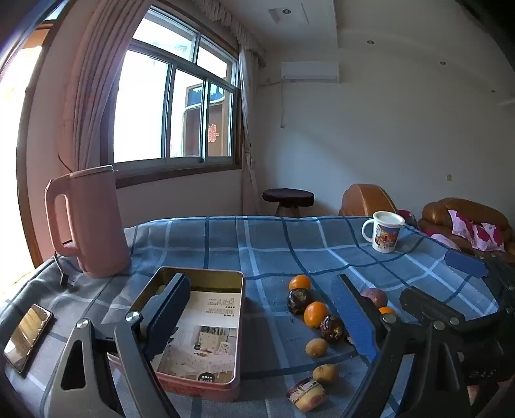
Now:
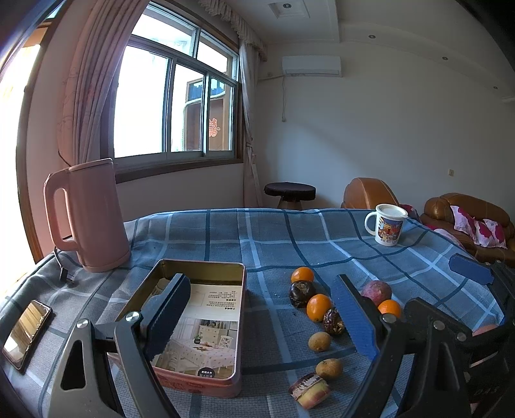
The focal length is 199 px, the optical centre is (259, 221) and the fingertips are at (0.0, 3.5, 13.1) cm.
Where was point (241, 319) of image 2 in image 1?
[240, 326]
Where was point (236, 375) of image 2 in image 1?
[236, 379]
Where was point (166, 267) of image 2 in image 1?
[166, 274]
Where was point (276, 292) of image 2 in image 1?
[274, 299]
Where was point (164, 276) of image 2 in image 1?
[164, 283]
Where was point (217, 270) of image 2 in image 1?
[216, 278]
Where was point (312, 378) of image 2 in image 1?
[308, 383]
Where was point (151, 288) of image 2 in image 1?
[151, 295]
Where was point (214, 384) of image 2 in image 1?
[214, 388]
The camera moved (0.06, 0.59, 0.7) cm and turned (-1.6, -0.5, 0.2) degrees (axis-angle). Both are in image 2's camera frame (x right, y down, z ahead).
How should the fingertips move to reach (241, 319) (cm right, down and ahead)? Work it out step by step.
Same point in image 1: (240, 326)
Lens distortion: too large to triangulate
Estimated depth ≈ 20.0 cm
Right of the camera ≈ -2.0 cm
Down from the camera ≈ 10.9 cm
From the fingertips = (right, down, depth) − fingertips = (-2.0, 10.9, 20.0) − (0.0, 3.5, 13.1) = (-2.0, 7.4, 6.9) cm
Between the fingers? no
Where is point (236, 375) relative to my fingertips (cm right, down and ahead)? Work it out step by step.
Same point in image 1: (236, 379)
Lens distortion: too large to triangulate
Estimated depth ≈ 13.3 cm
Right of the camera ≈ -2.0 cm
Down from the camera ≈ 13.3 cm
From the fingertips = (right, down, depth) − fingertips = (-2.0, 13.3, 13.3) − (0.0, 3.5, 13.1) = (-2.0, 9.8, 0.2) cm
Between the fingers? no
